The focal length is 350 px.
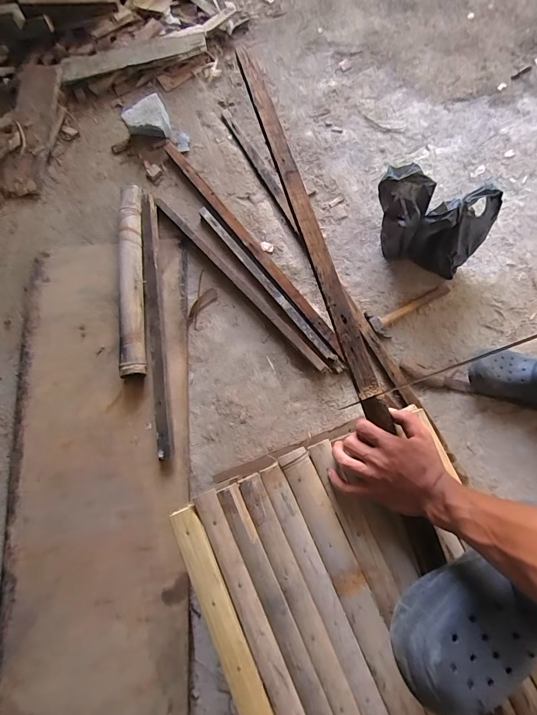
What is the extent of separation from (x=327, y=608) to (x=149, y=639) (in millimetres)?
562

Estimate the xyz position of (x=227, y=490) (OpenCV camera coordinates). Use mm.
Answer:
(-56, 180, 477)

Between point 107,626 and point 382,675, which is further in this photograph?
point 107,626

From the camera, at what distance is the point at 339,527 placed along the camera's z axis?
461 millimetres

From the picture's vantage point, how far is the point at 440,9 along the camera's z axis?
1.259 meters

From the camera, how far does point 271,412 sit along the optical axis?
0.908 m

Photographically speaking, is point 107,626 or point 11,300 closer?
point 107,626

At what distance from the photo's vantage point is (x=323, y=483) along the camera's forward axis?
0.471 metres

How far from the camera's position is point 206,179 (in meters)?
1.060

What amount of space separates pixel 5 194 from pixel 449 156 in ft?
4.520

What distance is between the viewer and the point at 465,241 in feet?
2.968

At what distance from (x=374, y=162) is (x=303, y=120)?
0.276 m

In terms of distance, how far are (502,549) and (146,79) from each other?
4.831 ft

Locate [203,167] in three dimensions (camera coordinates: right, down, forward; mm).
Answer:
(-198, -578, 1074)

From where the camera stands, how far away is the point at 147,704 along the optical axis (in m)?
0.738

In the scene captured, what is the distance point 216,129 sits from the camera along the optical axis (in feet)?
3.641

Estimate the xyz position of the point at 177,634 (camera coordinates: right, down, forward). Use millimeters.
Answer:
(-197, 603, 766)

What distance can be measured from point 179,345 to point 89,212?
1.750ft

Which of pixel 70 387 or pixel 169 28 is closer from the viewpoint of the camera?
pixel 70 387

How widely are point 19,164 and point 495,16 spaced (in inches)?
65.29

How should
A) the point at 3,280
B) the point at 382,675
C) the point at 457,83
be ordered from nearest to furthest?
the point at 382,675 < the point at 3,280 < the point at 457,83

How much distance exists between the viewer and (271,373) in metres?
0.924

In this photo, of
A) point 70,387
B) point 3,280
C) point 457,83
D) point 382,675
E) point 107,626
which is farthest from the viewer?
point 457,83
